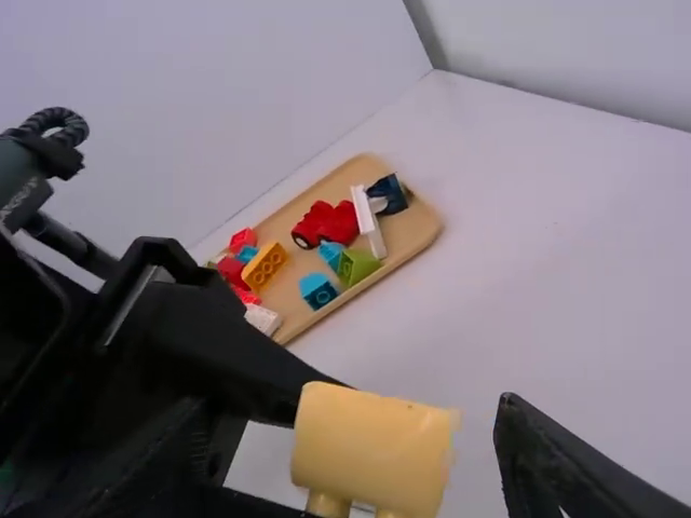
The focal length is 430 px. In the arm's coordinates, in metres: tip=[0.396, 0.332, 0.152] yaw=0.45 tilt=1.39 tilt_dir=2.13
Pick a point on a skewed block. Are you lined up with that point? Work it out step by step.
Skewed block: pixel (375, 450)
Spot straight below the gripper: (349, 419)
Offset right in the picture ≈ 0.007 m
Offset up in the picture ≈ -0.011 m
Picture right, in the arm's axes = (cos(yaw), sin(yaw)) = (cos(0.45), sin(0.45)) = (0.900, 0.435)
Picture up, in the arm's axes = (-sin(yaw), cos(yaw)) = (-0.435, 0.900)
Move = offset right × picture right + offset up × picture up = 0.007 × (0.900, 0.435) + (-0.011) × (-0.435, 0.900) = (0.011, -0.007) m
Target = tip + move = (0.396, 0.332) + (0.011, -0.007) = (0.407, 0.325) m
Length of the move = √(0.011² + (-0.007)²) = 0.013 m
Lined up (within 0.02 m)? 0.013 < 0.02, so yes
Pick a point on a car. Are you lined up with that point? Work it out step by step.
Car: pixel (332, 223)
Spot straight below the gripper: (349, 419)
Offset right in the picture ≈ -0.105 m
Offset up in the picture ≈ 0.356 m
Picture right, in the arm's axes = (cos(yaw), sin(yaw)) = (cos(0.45), sin(0.45)) = (0.900, 0.435)
Picture up, in the arm's axes = (-sin(yaw), cos(yaw)) = (-0.435, 0.900)
Move = offset right × picture right + offset up × picture up = -0.105 × (0.900, 0.435) + 0.356 × (-0.435, 0.900) = (-0.249, 0.275) m
Target = tip + move = (0.396, 0.332) + (-0.249, 0.275) = (0.147, 0.607) m
Length of the move = √((-0.249)² + 0.275²) = 0.371 m
Lined up (within 0.02 m)? 0.371 ≥ 0.02, so no
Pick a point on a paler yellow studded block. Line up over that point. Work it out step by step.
Paler yellow studded block: pixel (272, 256)
Spot straight below the gripper: (349, 419)
Offset right in the picture ≈ -0.195 m
Offset up in the picture ≈ 0.361 m
Picture right, in the arm's axes = (cos(yaw), sin(yaw)) = (cos(0.45), sin(0.45)) = (0.900, 0.435)
Picture up, in the arm's axes = (-sin(yaw), cos(yaw)) = (-0.435, 0.900)
Move = offset right × picture right + offset up × picture up = -0.195 × (0.900, 0.435) + 0.361 × (-0.435, 0.900) = (-0.333, 0.240) m
Target = tip + move = (0.396, 0.332) + (-0.333, 0.240) = (0.063, 0.572) m
Length of the move = √((-0.333)² + 0.240²) = 0.410 m
Already lined up (within 0.02 m)? 0.410 ≥ 0.02, so no
